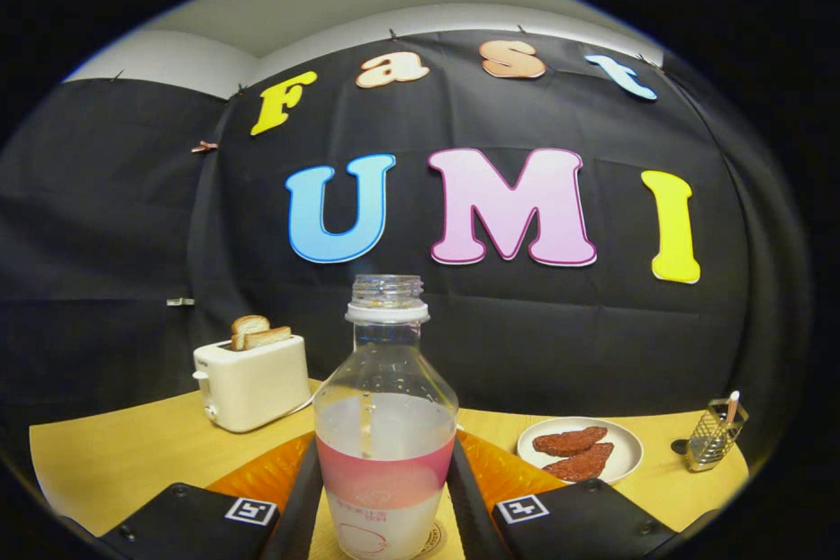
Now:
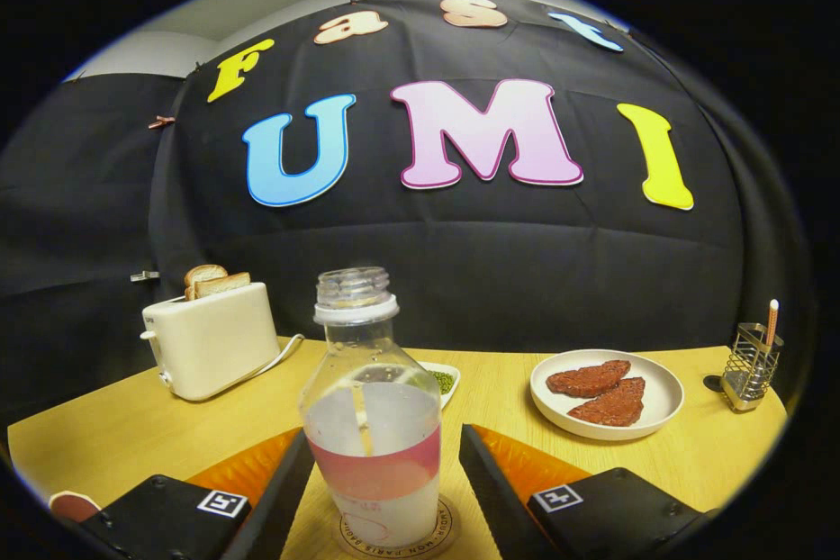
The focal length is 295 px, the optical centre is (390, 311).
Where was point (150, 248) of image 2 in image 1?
[187, 276]
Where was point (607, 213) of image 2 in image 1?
[613, 291]
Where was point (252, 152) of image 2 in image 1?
[295, 202]
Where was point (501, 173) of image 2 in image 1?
[522, 253]
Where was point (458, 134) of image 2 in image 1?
[487, 211]
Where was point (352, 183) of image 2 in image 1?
[386, 248]
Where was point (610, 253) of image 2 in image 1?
[610, 329]
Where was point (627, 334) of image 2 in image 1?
[614, 404]
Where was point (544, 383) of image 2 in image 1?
[530, 443]
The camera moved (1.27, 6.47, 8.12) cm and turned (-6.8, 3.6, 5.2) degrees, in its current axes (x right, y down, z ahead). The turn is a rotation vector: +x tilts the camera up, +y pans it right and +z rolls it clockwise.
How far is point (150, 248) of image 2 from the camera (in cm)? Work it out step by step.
Same point in image 1: (187, 276)
Lens distortion: too large to triangulate
Estimated depth: about 76.2 cm
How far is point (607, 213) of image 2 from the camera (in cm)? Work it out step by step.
Same point in image 1: (613, 291)
Lens distortion: too large to triangulate
Estimated depth: about 39.5 cm
